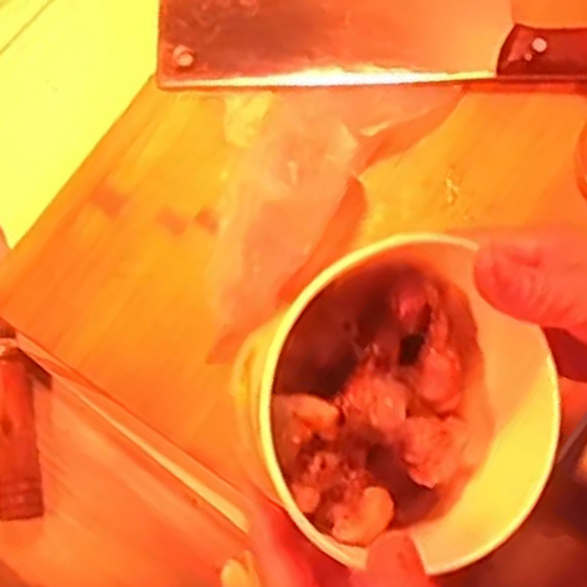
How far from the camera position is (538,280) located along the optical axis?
331 millimetres

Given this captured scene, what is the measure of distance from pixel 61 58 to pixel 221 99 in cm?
10.6

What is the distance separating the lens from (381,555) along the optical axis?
0.986 feet

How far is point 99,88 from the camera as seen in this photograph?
0.552m

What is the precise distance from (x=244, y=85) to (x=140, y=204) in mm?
91

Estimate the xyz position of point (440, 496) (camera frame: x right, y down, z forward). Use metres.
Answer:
(0.060, 0.082, 0.366)

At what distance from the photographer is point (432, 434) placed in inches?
13.63

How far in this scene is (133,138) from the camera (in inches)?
20.89

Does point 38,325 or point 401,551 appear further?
point 38,325

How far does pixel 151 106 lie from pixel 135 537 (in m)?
0.244

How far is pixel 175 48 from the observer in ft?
1.770

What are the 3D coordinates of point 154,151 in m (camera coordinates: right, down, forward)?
(-0.078, -0.079, 0.527)

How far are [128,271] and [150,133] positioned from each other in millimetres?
82

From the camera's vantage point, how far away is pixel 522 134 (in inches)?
20.28

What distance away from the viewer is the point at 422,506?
36.6cm

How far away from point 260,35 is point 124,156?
105mm

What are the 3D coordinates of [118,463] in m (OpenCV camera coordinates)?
(-0.099, 0.097, 0.519)

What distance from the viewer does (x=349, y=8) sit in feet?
1.762

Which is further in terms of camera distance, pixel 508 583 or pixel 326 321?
pixel 508 583

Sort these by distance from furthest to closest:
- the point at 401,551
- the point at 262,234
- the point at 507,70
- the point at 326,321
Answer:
the point at 507,70 → the point at 262,234 → the point at 326,321 → the point at 401,551

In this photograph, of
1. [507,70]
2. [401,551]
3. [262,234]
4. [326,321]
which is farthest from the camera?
[507,70]

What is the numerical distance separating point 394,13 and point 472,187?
0.112 m

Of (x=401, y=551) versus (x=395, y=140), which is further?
(x=395, y=140)
